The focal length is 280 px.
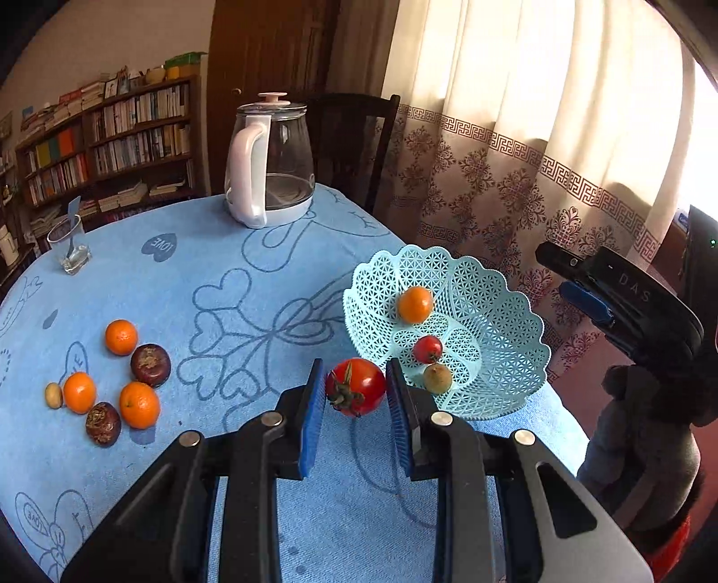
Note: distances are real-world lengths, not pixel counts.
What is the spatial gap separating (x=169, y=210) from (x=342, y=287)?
370 millimetres

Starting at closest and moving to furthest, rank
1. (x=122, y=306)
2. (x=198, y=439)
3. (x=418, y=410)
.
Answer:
(x=198, y=439) → (x=418, y=410) → (x=122, y=306)

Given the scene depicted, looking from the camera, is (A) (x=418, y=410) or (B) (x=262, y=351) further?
(B) (x=262, y=351)

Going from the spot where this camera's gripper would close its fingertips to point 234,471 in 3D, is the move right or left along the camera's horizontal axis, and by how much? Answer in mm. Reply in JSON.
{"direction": "left", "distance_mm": 30}

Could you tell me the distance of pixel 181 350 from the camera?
22.9 cm

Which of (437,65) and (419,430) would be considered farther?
(437,65)

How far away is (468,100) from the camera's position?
2.124 feet

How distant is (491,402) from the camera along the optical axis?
209mm

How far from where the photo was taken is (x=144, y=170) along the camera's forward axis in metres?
1.32

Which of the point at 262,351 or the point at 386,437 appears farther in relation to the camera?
the point at 262,351

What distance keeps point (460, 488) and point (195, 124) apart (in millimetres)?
1940

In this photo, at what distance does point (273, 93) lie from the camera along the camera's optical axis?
318 mm

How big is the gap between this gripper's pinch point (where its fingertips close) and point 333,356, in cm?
13.0

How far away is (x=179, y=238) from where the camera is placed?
14.06 inches

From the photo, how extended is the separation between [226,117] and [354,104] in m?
1.03

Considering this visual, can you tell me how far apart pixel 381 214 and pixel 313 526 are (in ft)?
4.19

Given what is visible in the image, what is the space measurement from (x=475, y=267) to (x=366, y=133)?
1.07m

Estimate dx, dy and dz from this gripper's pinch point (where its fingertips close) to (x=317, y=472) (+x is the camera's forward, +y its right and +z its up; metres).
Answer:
(0.045, -0.029, -0.098)

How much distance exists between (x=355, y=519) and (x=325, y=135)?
54.61 inches

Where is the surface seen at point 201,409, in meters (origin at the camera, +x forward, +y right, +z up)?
(0.194, -0.132, -0.097)

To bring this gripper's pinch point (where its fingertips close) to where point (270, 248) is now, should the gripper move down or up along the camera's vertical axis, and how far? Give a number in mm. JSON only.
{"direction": "up", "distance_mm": 98}

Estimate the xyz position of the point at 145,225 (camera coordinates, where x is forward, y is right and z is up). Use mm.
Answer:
(368, -371, 123)

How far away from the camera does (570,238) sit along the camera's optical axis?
461 mm

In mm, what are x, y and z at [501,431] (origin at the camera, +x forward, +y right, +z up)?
(209, 135, -127)

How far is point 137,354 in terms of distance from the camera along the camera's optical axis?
18.5 centimetres

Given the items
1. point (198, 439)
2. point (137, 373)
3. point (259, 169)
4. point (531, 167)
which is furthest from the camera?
point (531, 167)

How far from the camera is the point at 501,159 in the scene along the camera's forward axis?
61.4cm
